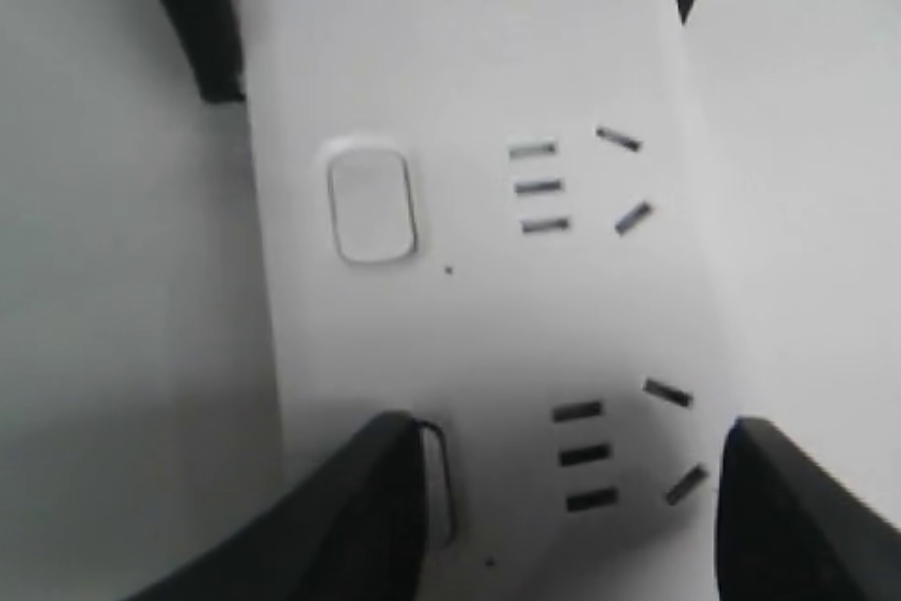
Does the direction the gripper faces take it within 2.5 cm of the strip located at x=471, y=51? Format: JSON
=> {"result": false}
Given the gripper's current pointing direction, how far ahead of the fingertips is the strip, in cm? Format: JSON
=> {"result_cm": 4.3}
